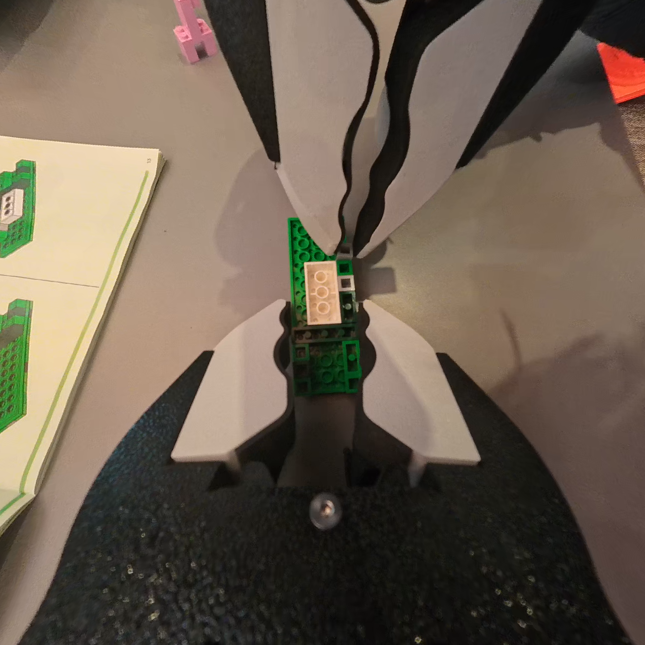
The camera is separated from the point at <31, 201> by 16.8 cm.
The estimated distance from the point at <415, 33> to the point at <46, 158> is 23.3 cm.
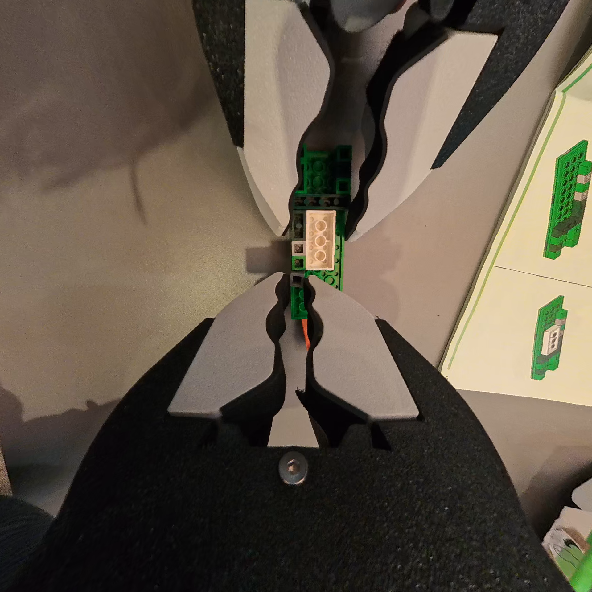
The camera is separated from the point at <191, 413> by 6.3 cm.
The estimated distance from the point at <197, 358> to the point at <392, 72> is 11.0 cm.
